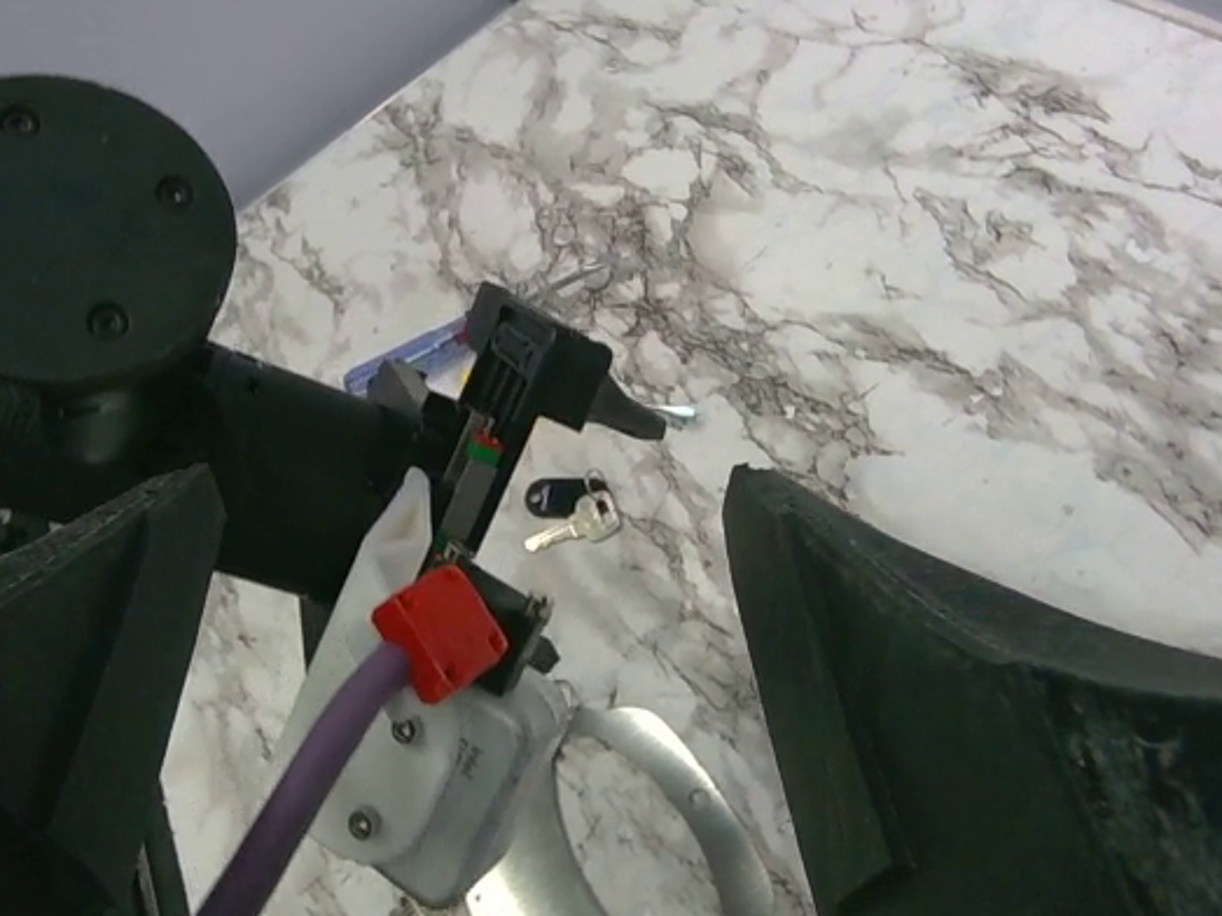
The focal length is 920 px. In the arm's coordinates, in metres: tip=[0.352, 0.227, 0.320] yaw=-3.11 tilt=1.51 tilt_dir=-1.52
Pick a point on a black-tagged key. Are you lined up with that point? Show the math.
Black-tagged key: at (550, 494)
Going straight down, the gripper lands at: (777, 825)
Error right in the picture ≈ -0.090 m
Error up in the picture ≈ 0.173 m
Picture right, in the arm's axes = (cos(yaw), sin(yaw)) = (cos(-3.11), sin(-3.11)) = (-1.000, -0.032)
Picture up, in the arm's axes = (-sin(yaw), cos(yaw)) = (0.032, -1.000)
Move = error right × picture right + error up × picture up = -0.090 × (-1.000, -0.032) + 0.173 × (0.032, -1.000) = (0.096, -0.170) m
Target = tip + move = (0.352, 0.227) + (0.096, -0.170) = (0.448, 0.057) m
Length of the move = √(0.096² + (-0.170)²) = 0.195 m
Lined up (within 0.02 m)? 0.195 ≥ 0.02, so no
